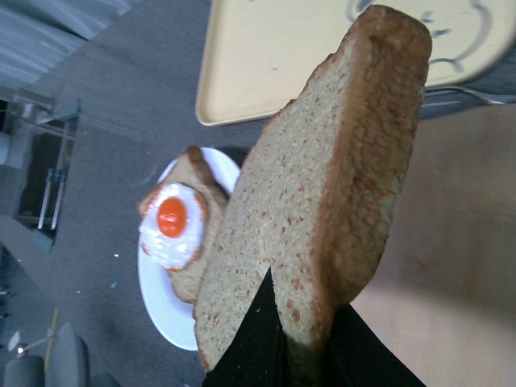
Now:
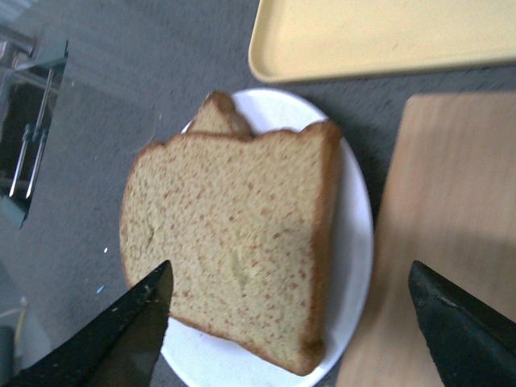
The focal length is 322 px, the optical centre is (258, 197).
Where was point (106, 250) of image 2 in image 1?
[116, 255]
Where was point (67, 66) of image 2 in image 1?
[80, 117]
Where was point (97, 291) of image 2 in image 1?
[112, 286]
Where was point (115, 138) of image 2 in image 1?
[119, 171]
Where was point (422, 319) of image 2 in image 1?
on the gripper
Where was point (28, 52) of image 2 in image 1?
[48, 110]
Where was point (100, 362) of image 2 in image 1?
on the gripper
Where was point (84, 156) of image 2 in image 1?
[97, 187]
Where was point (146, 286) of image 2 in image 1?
on the gripper
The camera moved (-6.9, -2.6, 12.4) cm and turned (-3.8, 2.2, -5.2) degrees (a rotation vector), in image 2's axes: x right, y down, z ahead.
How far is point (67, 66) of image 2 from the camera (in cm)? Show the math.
Same point in image 1: (80, 117)
Lens distortion: small
Corrected for the turn = (80, 117) rotated by (3.8, -2.2, 5.2) degrees = (69, 75)
Shift in y = 75 - 66 = 9 px, too small to triangulate
Depth ≈ 61.9 cm
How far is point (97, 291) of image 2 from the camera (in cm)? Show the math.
Same point in image 1: (112, 286)
Lens distortion: small
Corrected for the turn = (112, 286) rotated by (3.8, -2.2, 5.2) degrees = (93, 251)
Shift in y = 251 - 291 = -40 px
Pixels from centre = 251 - 197 = 54 px
Depth = (focal length × move down - pixels from centre × move ahead) / shift = (322 × (-2.6) - 54 × 12.4) / (-40) = (-837.2 - 669.6) / (-40) = -1506.8 / (-40) = 37.7 cm
